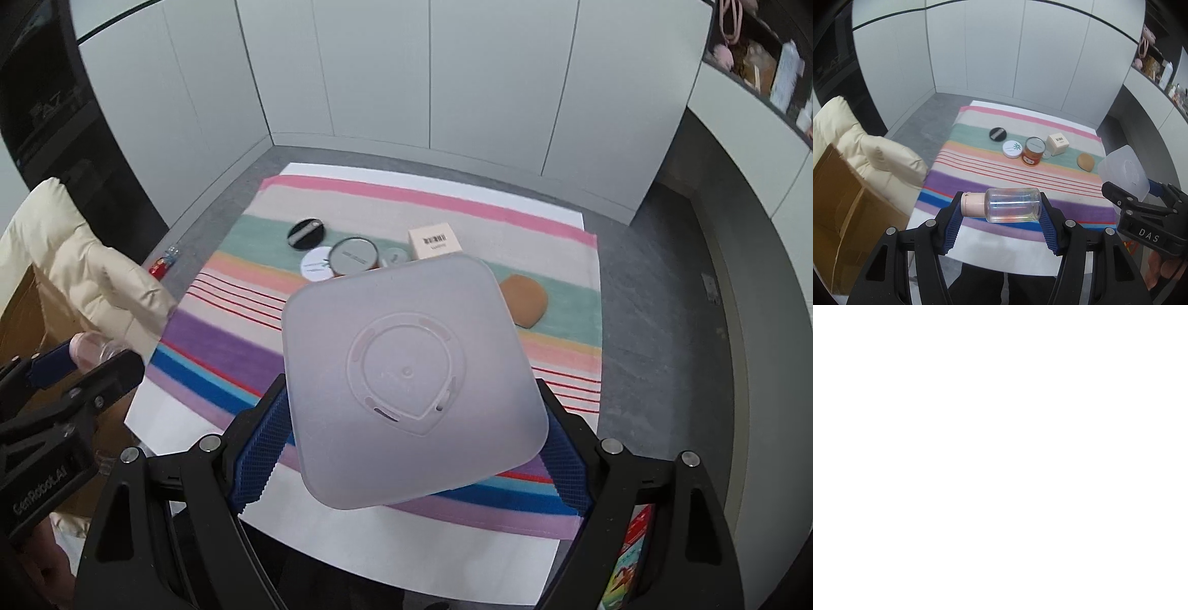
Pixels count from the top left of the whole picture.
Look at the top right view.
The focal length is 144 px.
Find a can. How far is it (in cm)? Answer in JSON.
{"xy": [1034, 152], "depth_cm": 34.8}
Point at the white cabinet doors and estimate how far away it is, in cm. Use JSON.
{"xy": [991, 51], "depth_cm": 95.6}
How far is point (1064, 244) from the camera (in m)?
0.061
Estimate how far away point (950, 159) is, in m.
0.386
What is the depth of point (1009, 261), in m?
0.251
